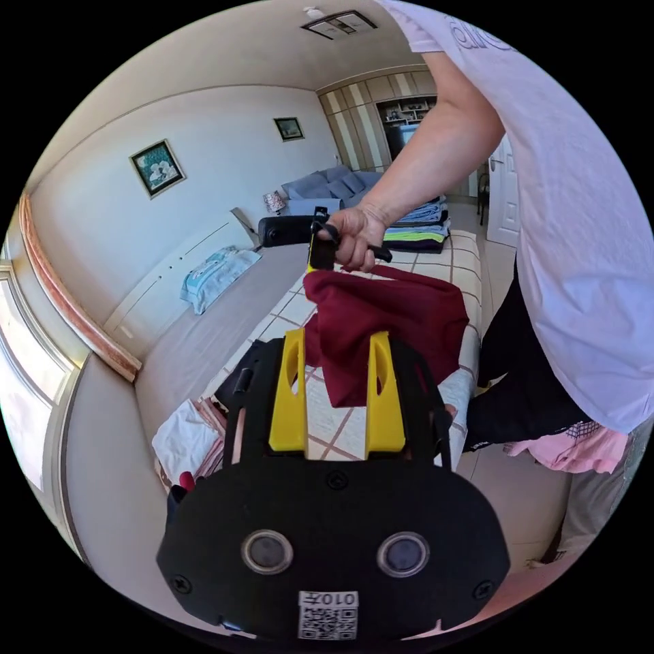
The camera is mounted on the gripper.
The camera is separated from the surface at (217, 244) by 2.26 m.
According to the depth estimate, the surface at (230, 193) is 2.21 m from the camera.
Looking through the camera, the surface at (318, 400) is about 0.76 m away.
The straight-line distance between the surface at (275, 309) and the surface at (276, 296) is 0.17 m.
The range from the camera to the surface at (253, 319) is 1.32 m.
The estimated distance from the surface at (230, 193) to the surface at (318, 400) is 3.16 m.
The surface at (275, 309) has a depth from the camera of 1.29 m.
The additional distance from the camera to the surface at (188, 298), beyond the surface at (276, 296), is 0.59 m.
